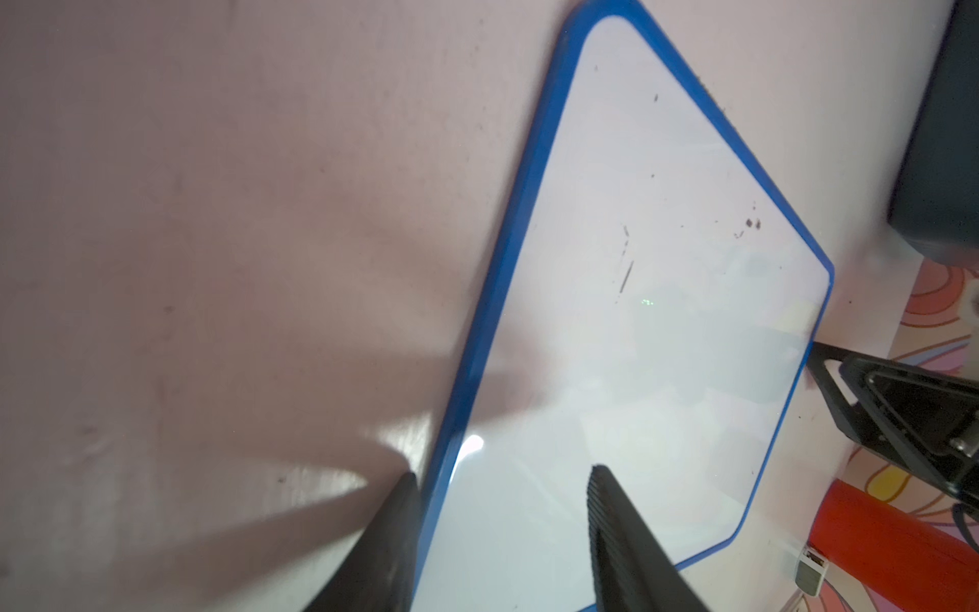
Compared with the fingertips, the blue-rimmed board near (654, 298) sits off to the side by 6.6 centimetres right.
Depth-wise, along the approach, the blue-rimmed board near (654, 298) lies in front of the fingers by 6.3 centimetres.
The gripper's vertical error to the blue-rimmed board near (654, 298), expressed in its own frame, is 2.6 centimetres up.
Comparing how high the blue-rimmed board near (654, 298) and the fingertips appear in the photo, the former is higher.
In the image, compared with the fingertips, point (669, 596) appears lower.
